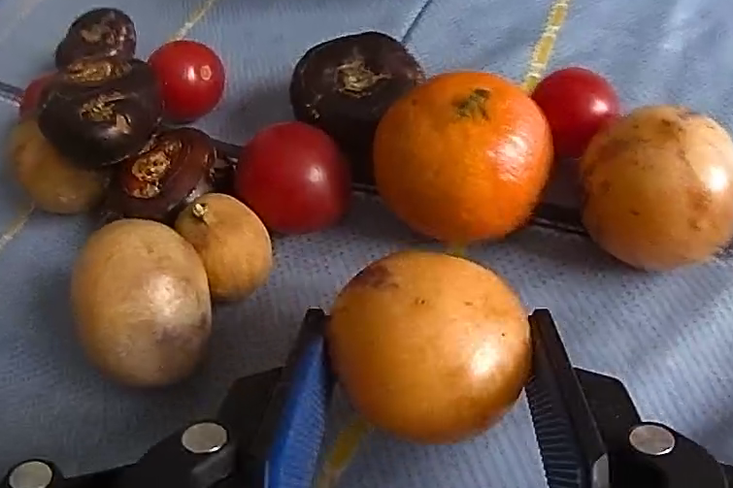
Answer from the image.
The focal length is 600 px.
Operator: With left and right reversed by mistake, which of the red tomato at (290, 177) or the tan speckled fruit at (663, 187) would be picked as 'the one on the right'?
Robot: the red tomato
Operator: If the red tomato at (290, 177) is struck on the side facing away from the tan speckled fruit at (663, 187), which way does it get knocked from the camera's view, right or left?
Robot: right
